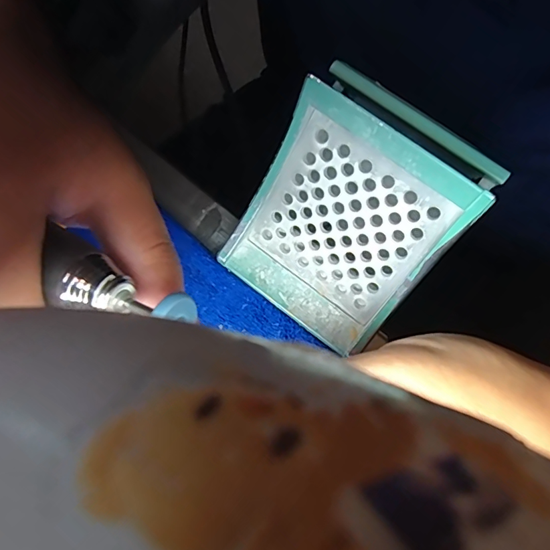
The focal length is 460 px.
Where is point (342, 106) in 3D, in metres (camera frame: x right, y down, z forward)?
(0.023, -0.057, 0.156)

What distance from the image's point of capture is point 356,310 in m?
0.198

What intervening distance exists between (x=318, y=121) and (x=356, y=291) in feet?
0.232

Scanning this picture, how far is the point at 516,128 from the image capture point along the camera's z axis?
22.9cm

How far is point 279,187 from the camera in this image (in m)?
0.191

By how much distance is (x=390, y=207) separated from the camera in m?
0.173

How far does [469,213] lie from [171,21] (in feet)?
0.805

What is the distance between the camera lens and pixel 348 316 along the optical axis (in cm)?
20.1

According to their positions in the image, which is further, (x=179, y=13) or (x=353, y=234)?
(x=179, y=13)

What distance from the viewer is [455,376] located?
121 millimetres

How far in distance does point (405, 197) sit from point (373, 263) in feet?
0.100

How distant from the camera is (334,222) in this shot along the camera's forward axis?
0.186 metres

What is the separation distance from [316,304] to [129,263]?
3.69 inches

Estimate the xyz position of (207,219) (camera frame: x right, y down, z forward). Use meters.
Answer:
(-0.032, -0.026, 0.220)

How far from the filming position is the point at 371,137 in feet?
0.514

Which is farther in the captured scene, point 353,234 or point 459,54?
point 459,54

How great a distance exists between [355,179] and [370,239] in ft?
0.081

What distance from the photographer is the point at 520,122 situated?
22.7 cm

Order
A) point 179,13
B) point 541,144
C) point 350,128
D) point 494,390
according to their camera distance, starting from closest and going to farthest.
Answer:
point 494,390 < point 350,128 < point 541,144 < point 179,13

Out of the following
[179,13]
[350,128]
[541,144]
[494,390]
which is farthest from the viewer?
[179,13]

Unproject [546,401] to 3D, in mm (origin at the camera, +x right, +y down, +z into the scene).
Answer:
(72, 33, 122)

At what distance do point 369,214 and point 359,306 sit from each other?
0.041m

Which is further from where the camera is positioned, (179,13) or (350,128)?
(179,13)
